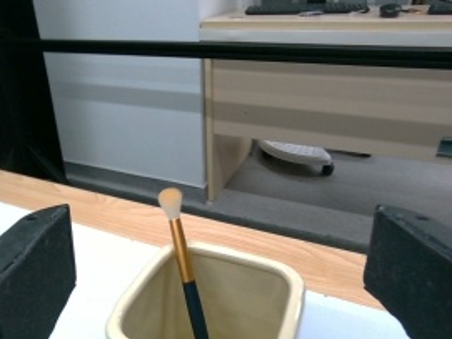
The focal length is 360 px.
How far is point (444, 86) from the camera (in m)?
1.041
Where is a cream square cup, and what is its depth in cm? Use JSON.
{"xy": [251, 288], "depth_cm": 20.2}
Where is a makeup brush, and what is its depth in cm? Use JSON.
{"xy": [169, 196], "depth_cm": 20.3}
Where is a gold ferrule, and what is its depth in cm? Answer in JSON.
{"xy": [177, 231], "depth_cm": 20.3}
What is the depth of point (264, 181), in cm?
179.2
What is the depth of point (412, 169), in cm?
183.8
